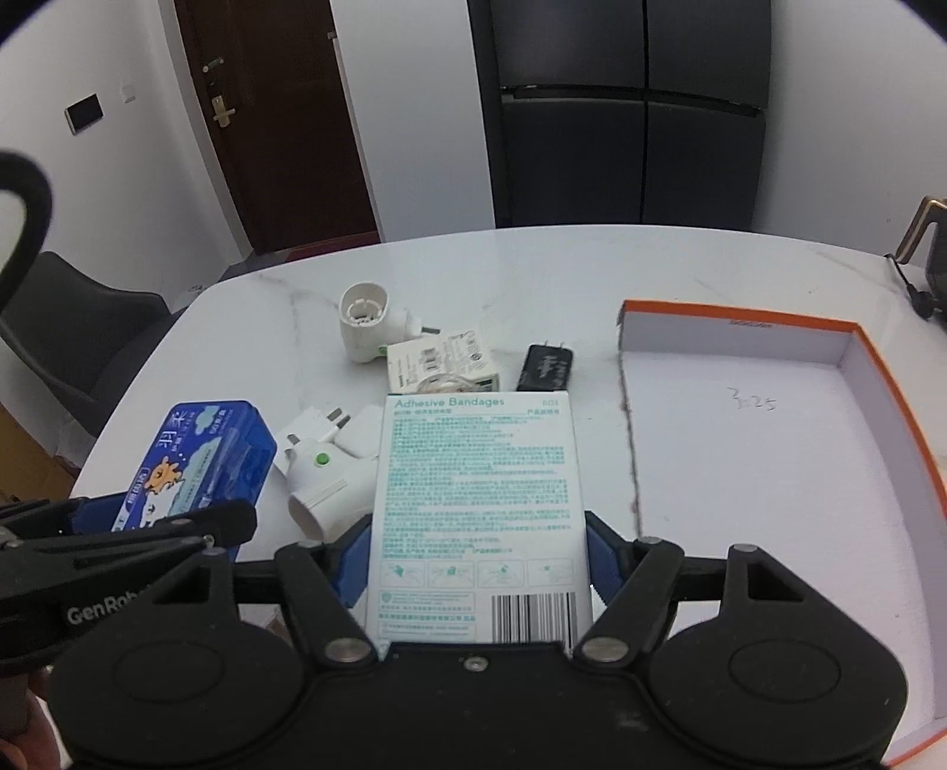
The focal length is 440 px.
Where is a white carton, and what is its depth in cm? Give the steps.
Pixel: (478, 528)
Opposite edges: (373, 521), (584, 521)
Apparent size = 584 - 373 = 211 px
Real size ≈ 6.2 cm
Depth = focal length · real size / apparent size = 440 · 6.2 / 211 = 12.9 cm
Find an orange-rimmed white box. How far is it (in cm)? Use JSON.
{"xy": [774, 431], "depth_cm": 27.0}
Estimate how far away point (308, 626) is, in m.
0.062
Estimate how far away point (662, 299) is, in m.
0.387
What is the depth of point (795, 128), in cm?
80.3
